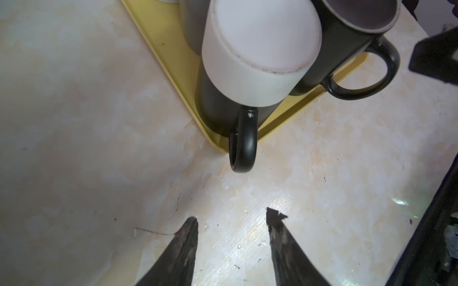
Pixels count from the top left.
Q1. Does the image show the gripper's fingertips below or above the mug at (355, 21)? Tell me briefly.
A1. The gripper's fingertips appear below the mug at (355, 21) in the image.

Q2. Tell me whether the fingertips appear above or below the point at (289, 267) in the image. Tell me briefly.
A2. The fingertips appear above the point at (289, 267) in the image.

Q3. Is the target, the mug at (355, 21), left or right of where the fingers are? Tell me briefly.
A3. My answer: right.

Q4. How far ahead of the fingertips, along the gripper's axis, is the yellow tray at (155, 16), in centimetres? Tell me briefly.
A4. I'd say 16.6 centimeters.

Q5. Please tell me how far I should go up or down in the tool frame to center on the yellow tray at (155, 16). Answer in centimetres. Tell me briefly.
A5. It's 12.1 centimeters up in the gripper's frame.

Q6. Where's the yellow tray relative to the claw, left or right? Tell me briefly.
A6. Going by the photo, left.

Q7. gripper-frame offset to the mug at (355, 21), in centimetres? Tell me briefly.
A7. It's 8.9 centimeters right, 10.5 centimeters up and 7.2 centimeters forward.

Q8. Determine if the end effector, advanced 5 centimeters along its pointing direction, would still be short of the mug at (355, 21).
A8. Yep.

